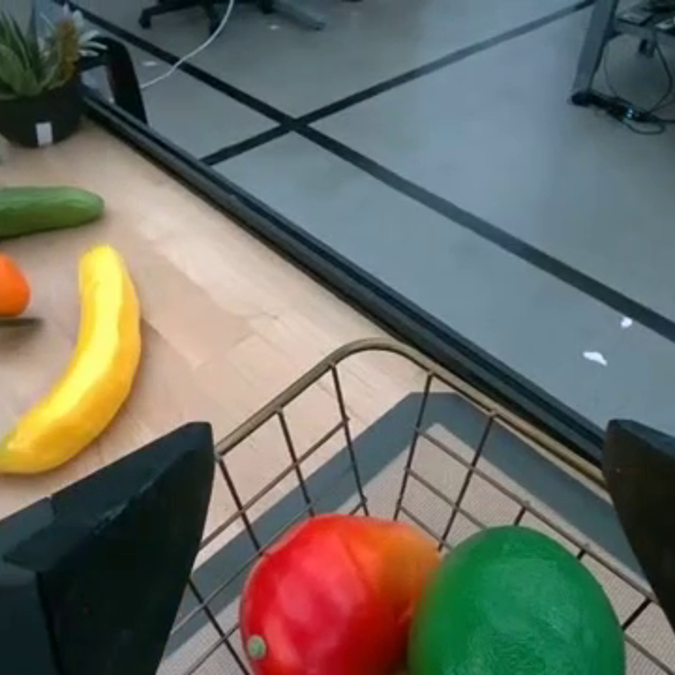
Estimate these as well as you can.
**If someone denied that the banana is farther from the camera than the green lime, would they be wrong or right?
A: right
B: wrong**
B

**Starting from the middle of the photo, should the arm slide left or right to touch the banana?
A: right
B: left**
B

**Consider two claims. First: the green lime is farther from the lens than the banana. Second: the banana is farther from the lens than the green lime. Which one is correct, the first claim or the second claim?
A: the second claim
B: the first claim**
A

**With x set to the banana's center column, would img[:, :x] contain the green lime's center?
A: no
B: yes**
A

**To push the green lime off the nearer of the photo's left and right edges, which side of it do I poke, left or right?
A: left
B: right**
A

